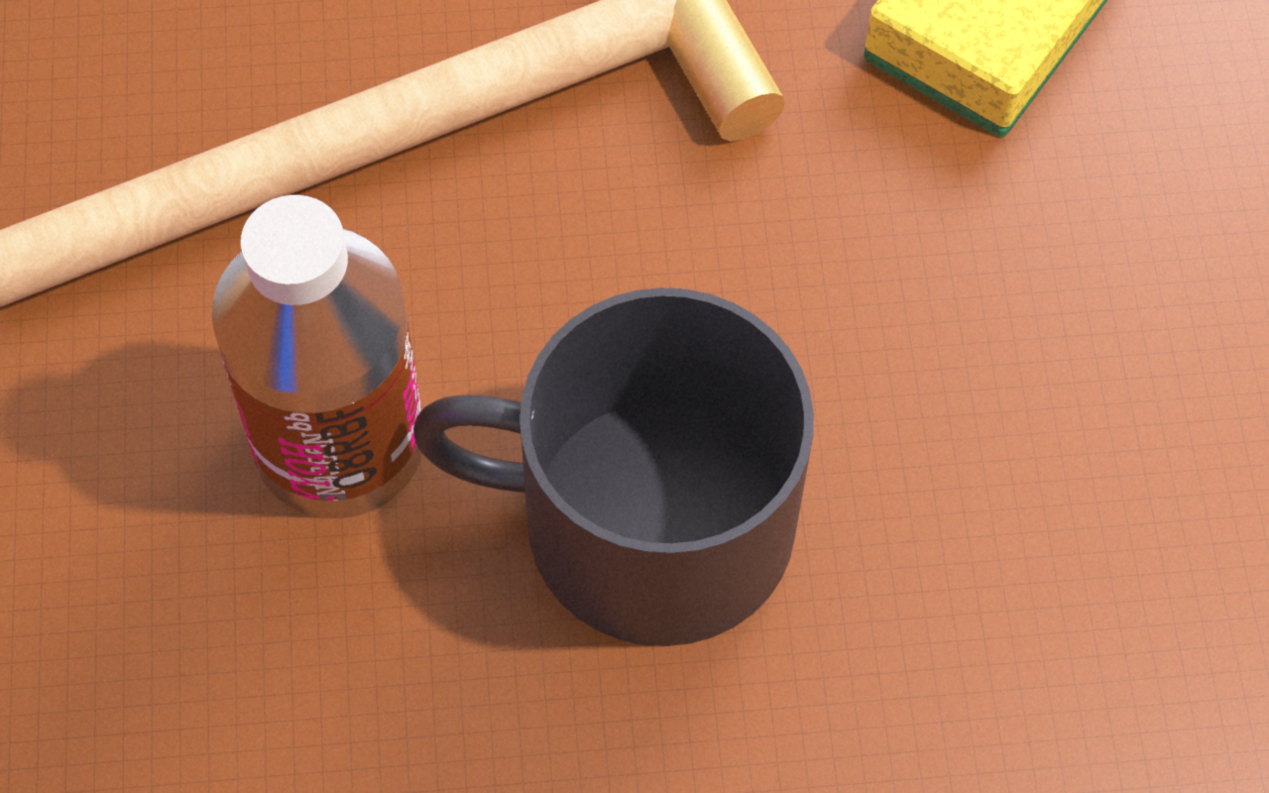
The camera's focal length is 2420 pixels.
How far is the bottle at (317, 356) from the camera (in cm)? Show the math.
Physical size ≈ 5.7 cm
Opposite edges: (226, 371), (409, 341)
Apparent size = √((409 − 226)² + (371 − 341)²) = 185 px
Depth = focal length × physical size ÷ apparent size = 2420 × 5.7 ÷ 185 = 74.6 cm
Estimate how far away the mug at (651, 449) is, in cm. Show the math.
Physical size ≈ 11.4 cm
Opposite edges: (549, 339), (776, 585)
Apparent size = √((776 − 549)² + (585 − 339)²) = 335 px
Depth = focal length × physical size ÷ apparent size = 2420 × 11.4 ÷ 335 = 82.4 cm
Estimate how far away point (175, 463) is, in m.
0.83
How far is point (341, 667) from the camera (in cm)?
79.9
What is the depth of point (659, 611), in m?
0.78
